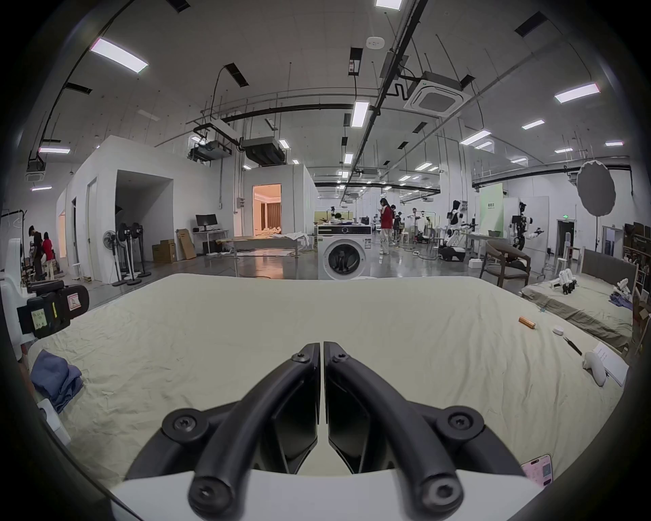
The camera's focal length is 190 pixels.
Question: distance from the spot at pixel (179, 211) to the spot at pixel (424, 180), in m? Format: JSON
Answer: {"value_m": 9.61}

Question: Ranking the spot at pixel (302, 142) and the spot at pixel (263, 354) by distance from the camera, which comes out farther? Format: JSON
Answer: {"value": "spot at pixel (302, 142)"}

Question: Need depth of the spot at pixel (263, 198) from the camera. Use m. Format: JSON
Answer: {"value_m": 7.11}

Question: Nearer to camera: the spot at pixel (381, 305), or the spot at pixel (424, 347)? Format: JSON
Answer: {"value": "spot at pixel (424, 347)"}

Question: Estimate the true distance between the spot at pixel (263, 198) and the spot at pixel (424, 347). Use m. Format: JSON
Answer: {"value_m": 7.69}

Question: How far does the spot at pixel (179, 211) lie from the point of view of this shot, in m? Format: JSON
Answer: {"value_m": 4.45}

